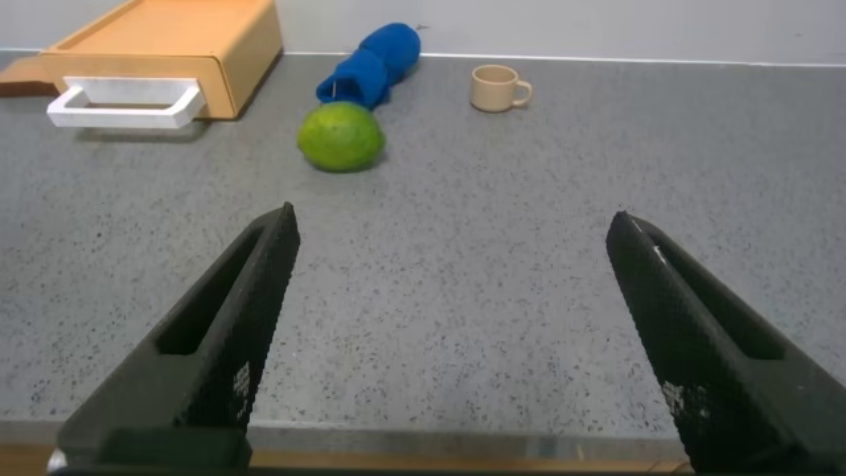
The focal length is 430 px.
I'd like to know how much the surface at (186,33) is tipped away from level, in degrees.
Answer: 0
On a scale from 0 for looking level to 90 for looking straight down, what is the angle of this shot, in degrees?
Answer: 44
